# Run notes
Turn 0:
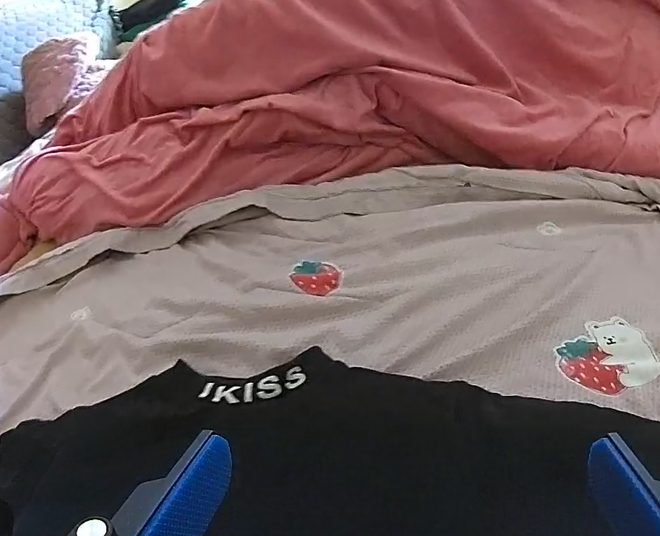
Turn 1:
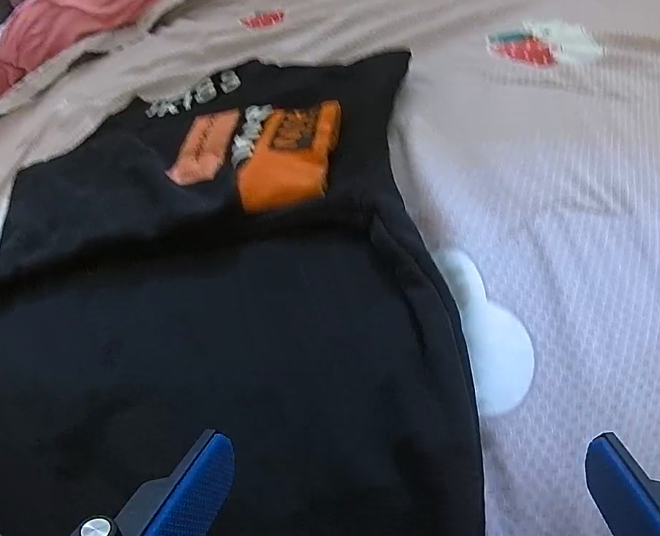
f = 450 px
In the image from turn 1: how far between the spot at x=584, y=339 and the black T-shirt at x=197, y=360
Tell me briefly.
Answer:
I get 7.2 inches.
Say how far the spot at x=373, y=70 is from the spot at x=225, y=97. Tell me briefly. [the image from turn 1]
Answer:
I get 5.2 inches.
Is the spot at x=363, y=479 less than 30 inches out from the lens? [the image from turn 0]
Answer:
yes
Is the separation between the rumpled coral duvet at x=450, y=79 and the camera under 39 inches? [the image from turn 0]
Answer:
yes
